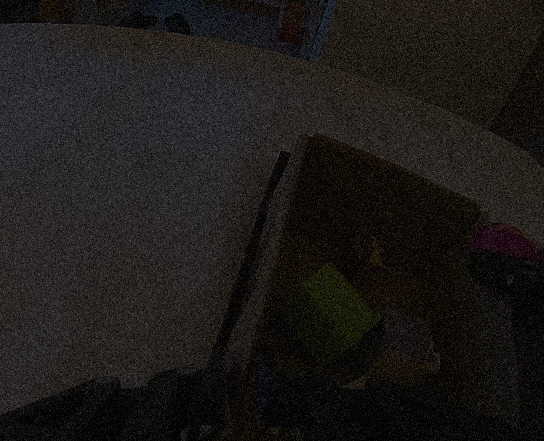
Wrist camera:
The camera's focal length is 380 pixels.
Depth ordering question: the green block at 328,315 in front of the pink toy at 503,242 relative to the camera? no
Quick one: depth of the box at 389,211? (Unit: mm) 271 millimeters
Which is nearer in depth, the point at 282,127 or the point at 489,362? the point at 489,362
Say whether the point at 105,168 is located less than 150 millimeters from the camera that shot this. no
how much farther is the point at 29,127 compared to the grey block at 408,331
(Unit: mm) 130 millimeters
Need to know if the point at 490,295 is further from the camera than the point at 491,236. yes
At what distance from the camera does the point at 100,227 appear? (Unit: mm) 272 millimeters
